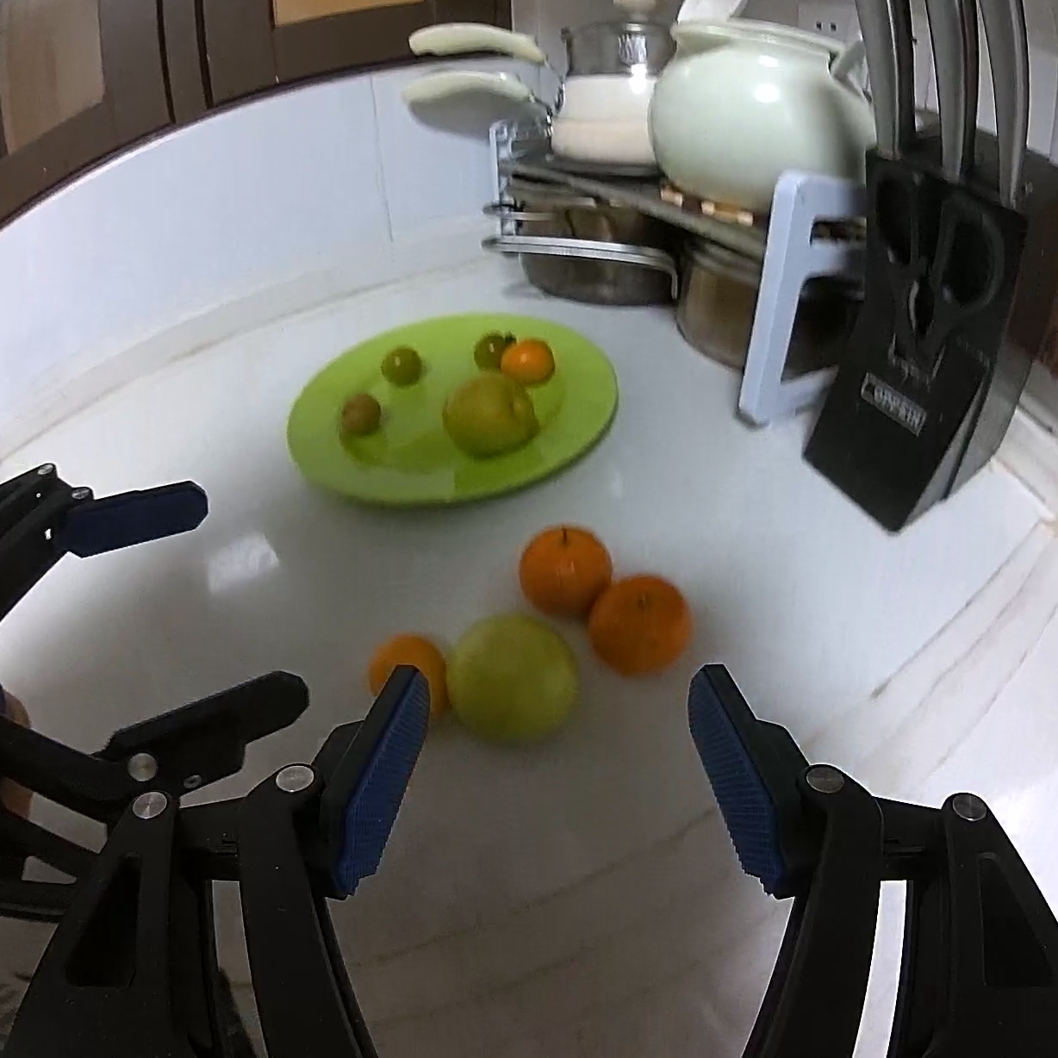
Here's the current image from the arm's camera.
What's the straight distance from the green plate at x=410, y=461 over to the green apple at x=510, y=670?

Roughly 0.173 meters

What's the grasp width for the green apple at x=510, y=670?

Roughly 0.046 meters

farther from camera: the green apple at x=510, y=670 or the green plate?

The green plate

